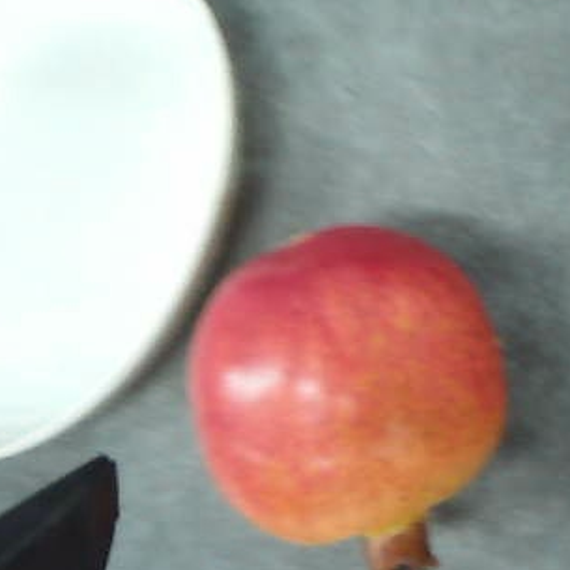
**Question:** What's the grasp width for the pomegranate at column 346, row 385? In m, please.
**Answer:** about 0.074 m

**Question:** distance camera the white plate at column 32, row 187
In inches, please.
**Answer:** about 13.2 in

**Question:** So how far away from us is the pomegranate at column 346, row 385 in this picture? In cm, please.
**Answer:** about 17.6 cm

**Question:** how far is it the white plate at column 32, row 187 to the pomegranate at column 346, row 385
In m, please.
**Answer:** about 0.213 m

